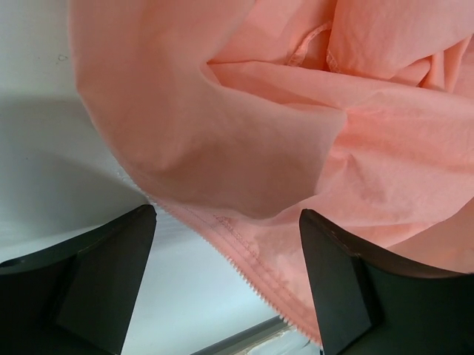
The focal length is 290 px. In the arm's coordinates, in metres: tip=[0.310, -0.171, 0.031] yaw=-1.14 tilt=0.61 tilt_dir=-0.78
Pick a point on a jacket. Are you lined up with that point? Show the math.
Jacket: pixel (297, 134)
Spot straight below the gripper: (206, 190)
Gap right in the picture ≈ 0.018 m
Gap up in the picture ≈ 0.052 m
Picture right, in the arm's axes = (cos(yaw), sin(yaw)) = (cos(-1.14), sin(-1.14)) = (0.418, -0.909)
Picture up, in the arm's axes = (-sin(yaw), cos(yaw)) = (0.909, 0.418)
Move = gap right × picture right + gap up × picture up = 0.018 × (0.418, -0.909) + 0.052 × (0.909, 0.418) = (0.055, 0.005) m
Goal = tip + move = (0.310, -0.171) + (0.055, 0.005) = (0.365, -0.166) m
Length of the move = √(0.055² + 0.005²) = 0.055 m
Lined up (within 0.02 m)? 0.055 ≥ 0.02, so no
